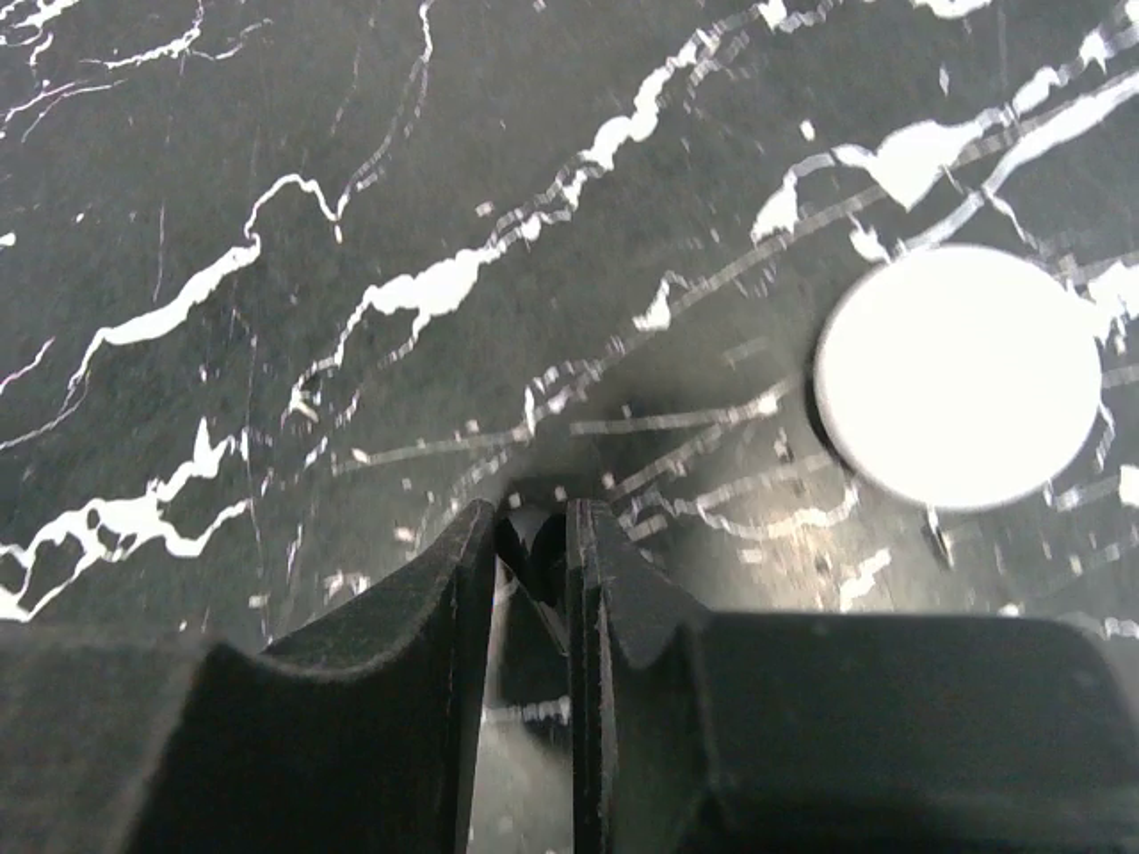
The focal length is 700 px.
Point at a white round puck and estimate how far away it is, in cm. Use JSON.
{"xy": [958, 356], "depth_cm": 13.0}
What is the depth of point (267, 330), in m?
0.171
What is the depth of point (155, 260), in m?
0.177
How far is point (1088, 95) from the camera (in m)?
0.143
